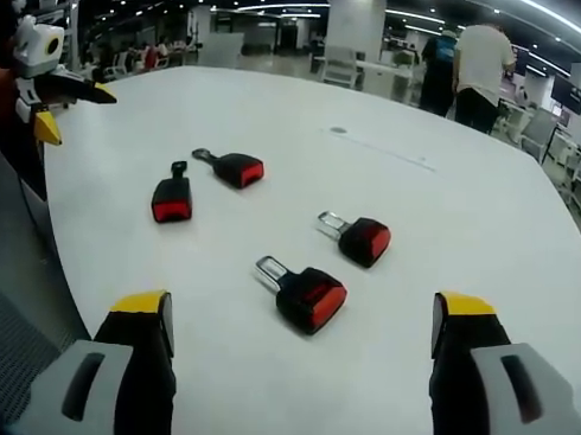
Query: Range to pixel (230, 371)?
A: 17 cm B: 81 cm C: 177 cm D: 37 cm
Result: A
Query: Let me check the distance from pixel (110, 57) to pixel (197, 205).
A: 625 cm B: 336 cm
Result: A
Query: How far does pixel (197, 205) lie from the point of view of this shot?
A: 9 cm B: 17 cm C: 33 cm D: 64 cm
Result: C
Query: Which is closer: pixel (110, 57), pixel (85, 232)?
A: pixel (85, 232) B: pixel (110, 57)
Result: A
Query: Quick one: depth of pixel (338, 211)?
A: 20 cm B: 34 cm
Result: B
